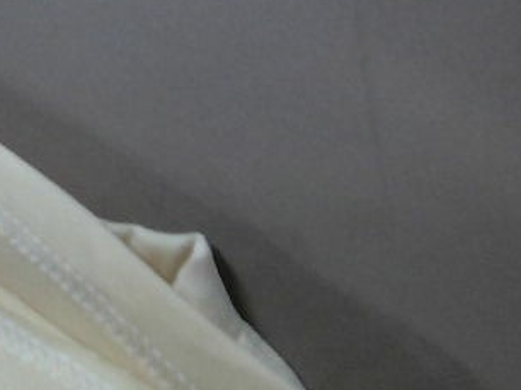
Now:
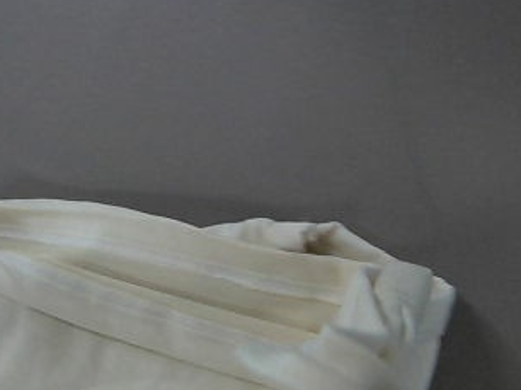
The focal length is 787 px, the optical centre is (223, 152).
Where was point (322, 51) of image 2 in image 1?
out of view
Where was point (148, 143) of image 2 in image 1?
out of view
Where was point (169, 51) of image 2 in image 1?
out of view
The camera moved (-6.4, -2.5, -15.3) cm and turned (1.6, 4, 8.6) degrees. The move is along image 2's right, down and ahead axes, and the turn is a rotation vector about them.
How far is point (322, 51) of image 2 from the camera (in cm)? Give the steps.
Same point in image 1: out of view, so can't triangulate
Depth ≈ 32.8 cm
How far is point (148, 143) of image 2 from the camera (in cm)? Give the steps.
Same point in image 1: out of view, so can't triangulate
Depth ≈ 34.8 cm
